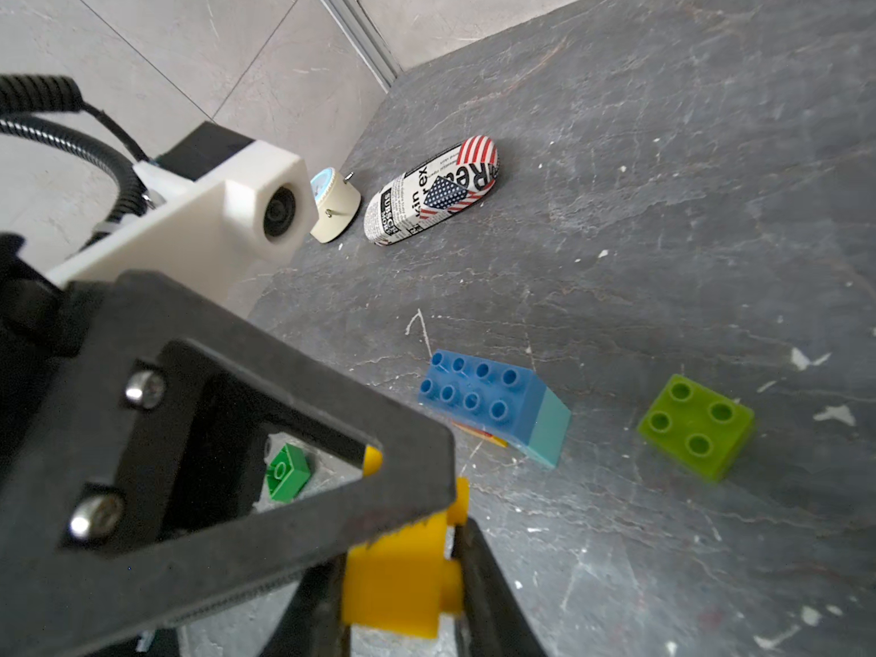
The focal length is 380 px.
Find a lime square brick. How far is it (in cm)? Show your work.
Pixel: (697, 424)
Endpoints: (676, 458), (717, 394)
Apparent span = √((717 − 676)² + (458 − 394)²) = 76 px
True span ≈ 3.2 cm
Distance from the camera = focal length × true span ÷ apparent span = 380 × 3.2 ÷ 76 = 16.0 cm
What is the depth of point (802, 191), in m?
0.201
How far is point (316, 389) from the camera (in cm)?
7.9
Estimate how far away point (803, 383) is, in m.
0.167
